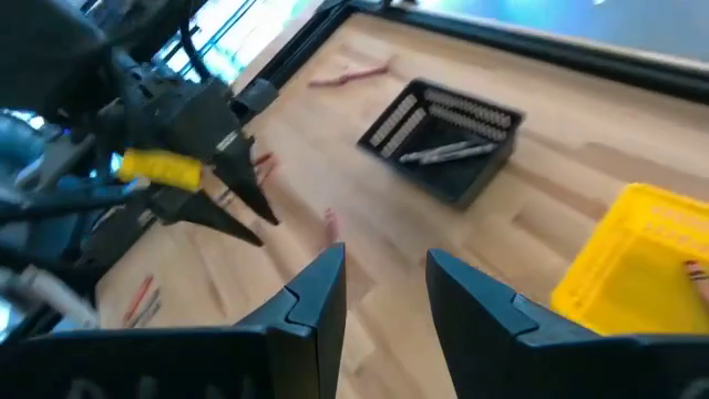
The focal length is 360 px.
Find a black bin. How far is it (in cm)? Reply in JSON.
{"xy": [443, 137], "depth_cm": 43.7}
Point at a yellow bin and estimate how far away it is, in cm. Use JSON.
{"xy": [643, 266], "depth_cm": 27.9}
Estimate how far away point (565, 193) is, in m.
0.338
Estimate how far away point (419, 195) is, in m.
0.419
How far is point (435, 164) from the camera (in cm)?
42.4
